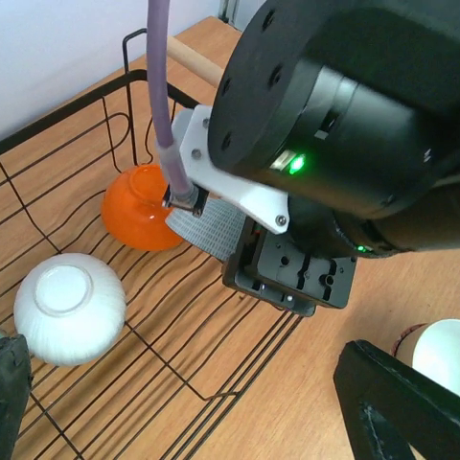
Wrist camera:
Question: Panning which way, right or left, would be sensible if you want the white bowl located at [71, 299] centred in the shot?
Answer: left

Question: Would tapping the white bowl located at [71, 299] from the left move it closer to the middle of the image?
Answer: yes

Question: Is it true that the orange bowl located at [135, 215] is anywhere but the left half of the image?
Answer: no

